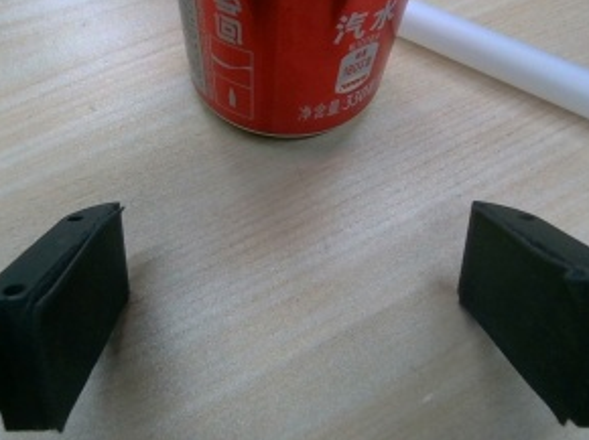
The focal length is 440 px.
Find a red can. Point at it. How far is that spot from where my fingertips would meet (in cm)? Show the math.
Where the fingertips would meet: at (302, 224), depth ≈ 11.2 cm
Red can: at (289, 17), depth ≈ 8.7 cm
Ahead = object depth - fingertip depth = 8.7 - 11.2 = -2.5 cm
Right of the fingertips ≈ -0.5 cm
Down from the fingertips ≈ -4.3 cm
Total distance = sqrt(ahead^2 + right^2 + down^2) = sqrt((-2.5)^2 + (-0.5)^2 + (-4.3)^2) = 5.0 cm
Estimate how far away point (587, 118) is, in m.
0.13
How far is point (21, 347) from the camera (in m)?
0.06
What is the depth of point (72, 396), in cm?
6.8
